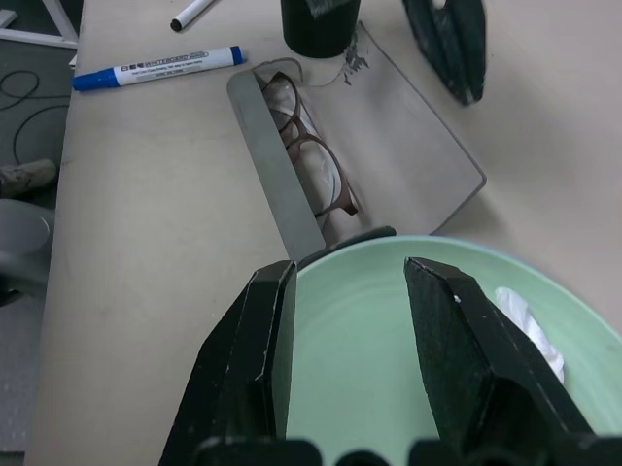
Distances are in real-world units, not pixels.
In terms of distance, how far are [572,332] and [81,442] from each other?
213mm

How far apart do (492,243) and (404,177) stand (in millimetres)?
60

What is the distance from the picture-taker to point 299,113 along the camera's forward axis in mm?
245

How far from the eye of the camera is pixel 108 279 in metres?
0.19

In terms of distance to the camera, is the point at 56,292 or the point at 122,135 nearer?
the point at 56,292

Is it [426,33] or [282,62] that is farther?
[282,62]

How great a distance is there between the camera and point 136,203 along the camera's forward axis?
0.21m

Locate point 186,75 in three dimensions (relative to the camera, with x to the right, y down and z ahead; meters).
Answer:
(-0.085, -0.110, 0.263)

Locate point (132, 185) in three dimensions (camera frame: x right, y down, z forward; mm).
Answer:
(-100, -27, 216)

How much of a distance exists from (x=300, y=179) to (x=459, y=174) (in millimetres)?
85

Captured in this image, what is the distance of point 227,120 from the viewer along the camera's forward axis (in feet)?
0.80

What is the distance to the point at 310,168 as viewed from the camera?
22.7cm

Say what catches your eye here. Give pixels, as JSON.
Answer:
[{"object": "black-ended marker", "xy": [194, 13]}]

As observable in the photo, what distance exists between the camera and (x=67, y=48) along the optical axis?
48.94 inches

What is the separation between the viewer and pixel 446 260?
0.589 ft

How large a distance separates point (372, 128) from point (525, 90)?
0.390 ft

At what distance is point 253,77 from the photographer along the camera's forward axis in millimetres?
235

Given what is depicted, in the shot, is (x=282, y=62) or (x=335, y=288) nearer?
(x=335, y=288)
